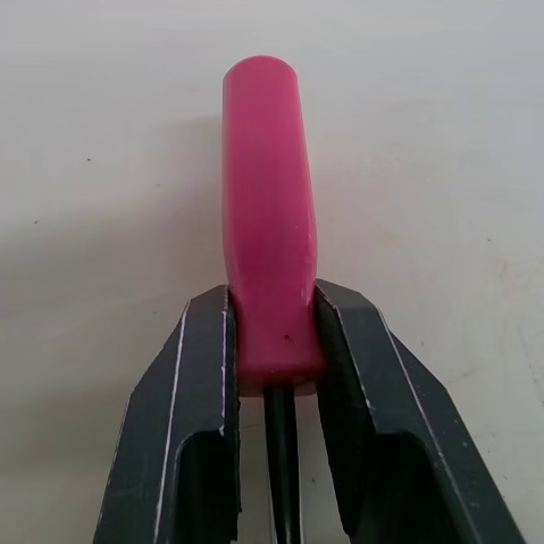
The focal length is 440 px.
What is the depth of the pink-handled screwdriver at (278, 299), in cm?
8.6
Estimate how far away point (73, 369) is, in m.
0.095
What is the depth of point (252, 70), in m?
0.112
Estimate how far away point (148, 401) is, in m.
0.063
